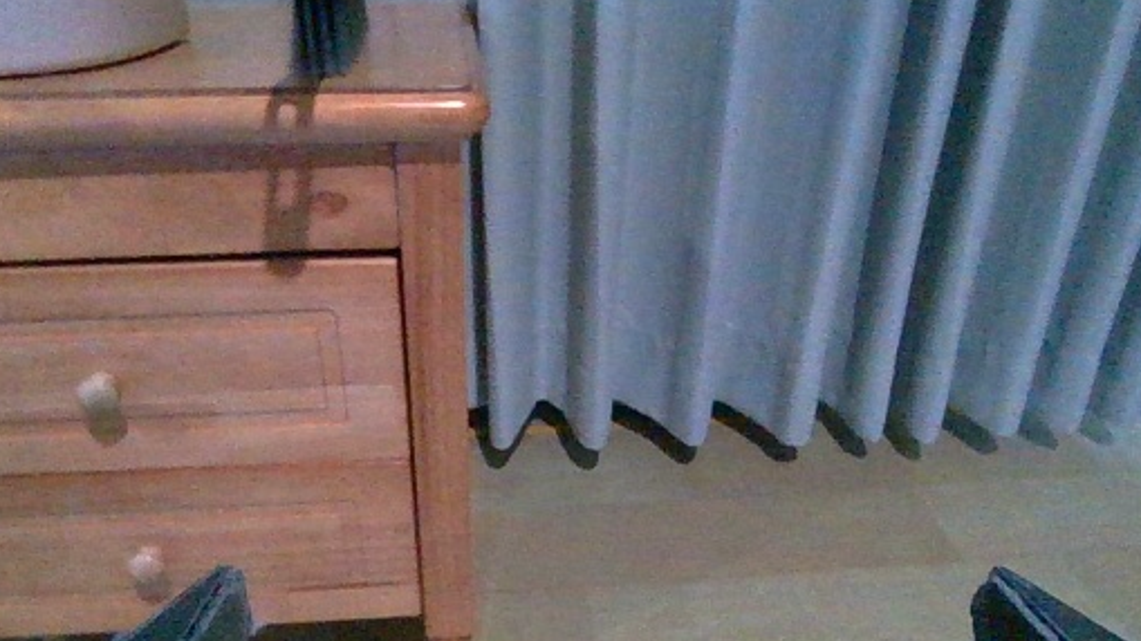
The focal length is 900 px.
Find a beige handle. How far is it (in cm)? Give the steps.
Pixel: (99, 400)
Edge pixels: (91, 375), (113, 440)
Size in the image = √((113 - 91)² + (440 - 375)²) = 69 px
Physical size ≈ 4.3 cm
Depth = focal length · physical size / size in the image = 900 · 4.3 / 69 = 56.1 cm
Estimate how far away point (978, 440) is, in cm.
116.5
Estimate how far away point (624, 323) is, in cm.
97.7
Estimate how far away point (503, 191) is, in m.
0.865
